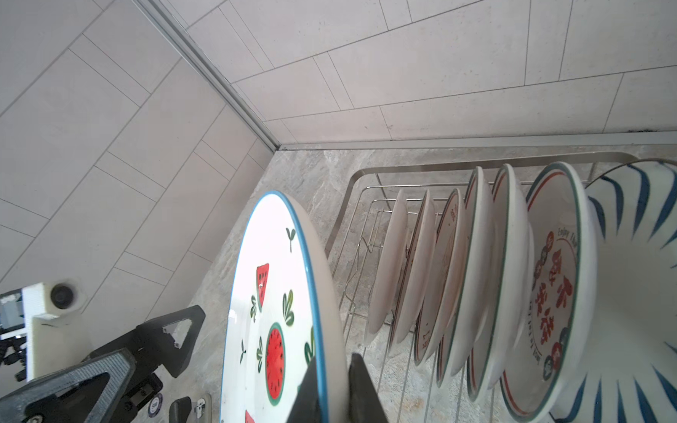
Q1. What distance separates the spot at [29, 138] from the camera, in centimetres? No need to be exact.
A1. about 44 cm

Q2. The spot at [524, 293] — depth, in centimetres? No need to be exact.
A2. about 18 cm

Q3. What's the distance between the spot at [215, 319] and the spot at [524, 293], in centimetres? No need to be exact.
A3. about 57 cm

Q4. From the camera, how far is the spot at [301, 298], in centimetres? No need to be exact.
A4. about 12 cm

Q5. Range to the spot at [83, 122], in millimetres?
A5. about 493 mm

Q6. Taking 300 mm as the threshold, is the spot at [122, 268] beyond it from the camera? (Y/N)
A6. Y

